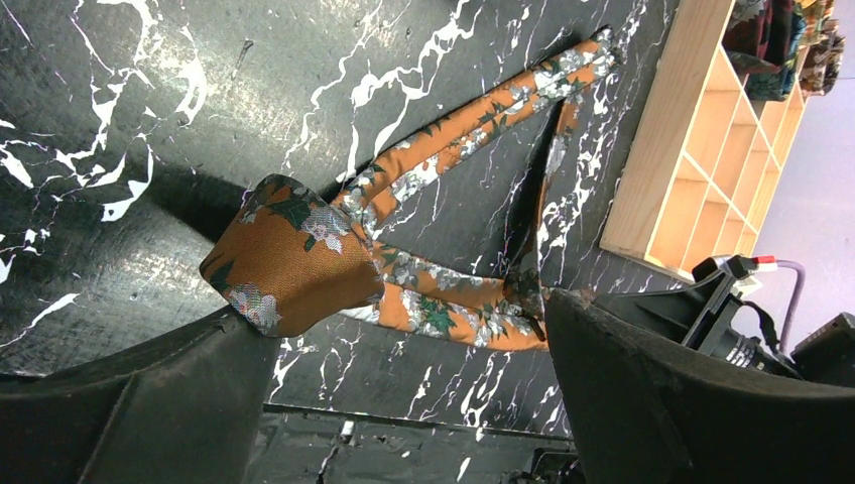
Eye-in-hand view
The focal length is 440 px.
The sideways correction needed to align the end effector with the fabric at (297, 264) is 3.1 centimetres to the left.
